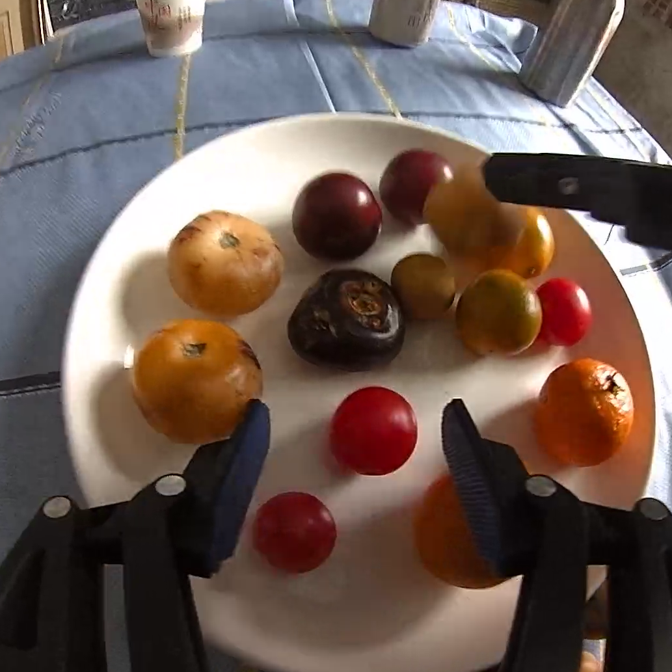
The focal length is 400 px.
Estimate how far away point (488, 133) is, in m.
0.28
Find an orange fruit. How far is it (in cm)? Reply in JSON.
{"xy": [582, 408], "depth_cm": 13.2}
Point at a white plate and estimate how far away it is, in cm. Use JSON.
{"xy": [369, 620], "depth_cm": 10.8}
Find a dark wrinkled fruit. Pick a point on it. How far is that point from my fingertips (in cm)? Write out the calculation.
Where the fingertips would meet: pixel (354, 415), depth ≈ 13.1 cm
Dark wrinkled fruit: pixel (347, 323), depth ≈ 14.5 cm
Forward = object depth − fingertip depth = 14.5 − 13.1 = 1.4 cm
Right of the fingertips ≈ -0.2 cm
Down from the fingertips ≈ -3.0 cm
Straight-line distance = √(forward² + right² + down²) = √(1.4² + (-0.2)² + (-3.0)²) = 3.3 cm
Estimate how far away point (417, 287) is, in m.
0.16
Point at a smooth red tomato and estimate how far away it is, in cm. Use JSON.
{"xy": [293, 531], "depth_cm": 10.5}
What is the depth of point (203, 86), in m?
0.26
